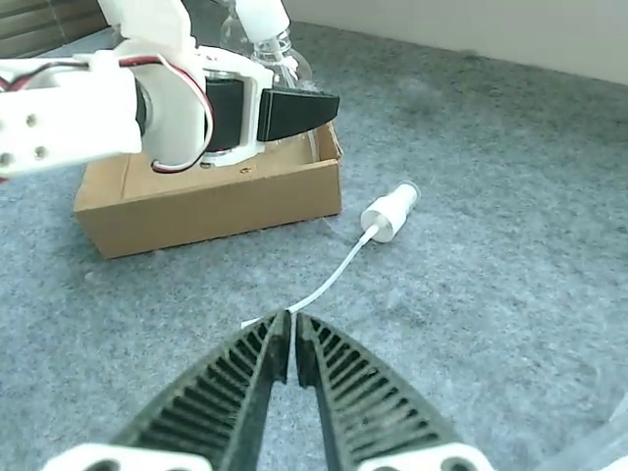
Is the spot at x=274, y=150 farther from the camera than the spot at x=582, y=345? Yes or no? Yes
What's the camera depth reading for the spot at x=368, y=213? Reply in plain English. 10.1 inches, roughly.
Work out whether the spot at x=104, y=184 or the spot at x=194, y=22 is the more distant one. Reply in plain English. The spot at x=194, y=22 is deeper.
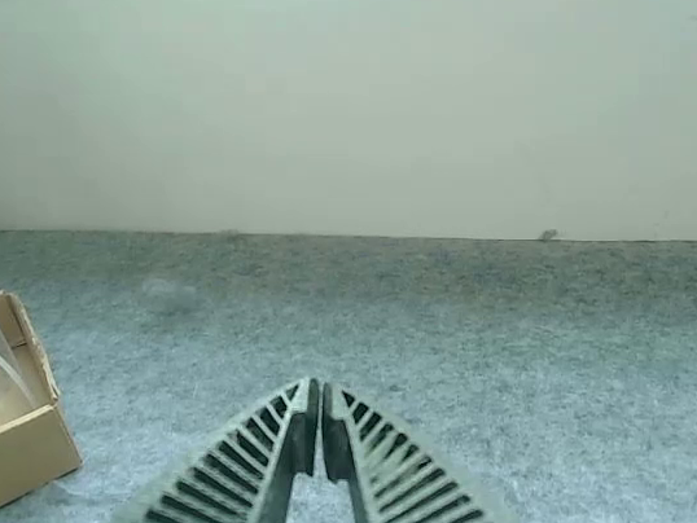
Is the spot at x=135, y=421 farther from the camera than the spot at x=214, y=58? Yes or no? No
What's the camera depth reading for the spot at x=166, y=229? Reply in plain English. 21.5 inches, roughly.
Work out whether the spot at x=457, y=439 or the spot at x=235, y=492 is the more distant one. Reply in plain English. The spot at x=457, y=439 is deeper.
